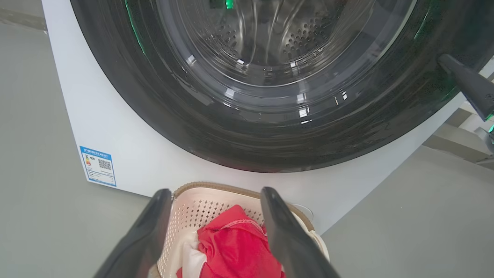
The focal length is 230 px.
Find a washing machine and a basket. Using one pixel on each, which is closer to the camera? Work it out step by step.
Washing machine: pixel (250, 101), depth: about 35.5 cm
Basket: pixel (204, 199), depth: about 49.5 cm
Comparison: 35.5 < 49.5
Closer: washing machine
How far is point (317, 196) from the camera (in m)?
0.468
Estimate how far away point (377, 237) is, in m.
0.643
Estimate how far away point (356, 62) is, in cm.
29.5
